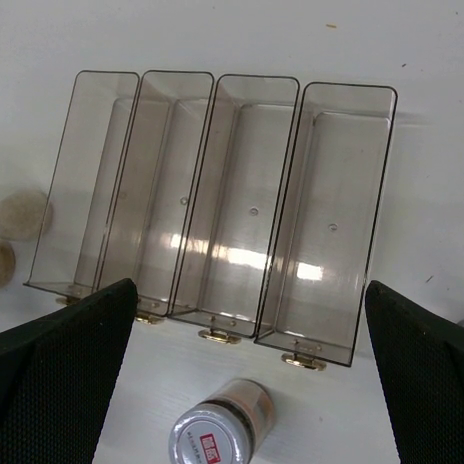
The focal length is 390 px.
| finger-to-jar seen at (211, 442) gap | 19 cm |
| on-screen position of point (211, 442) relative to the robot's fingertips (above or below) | below |
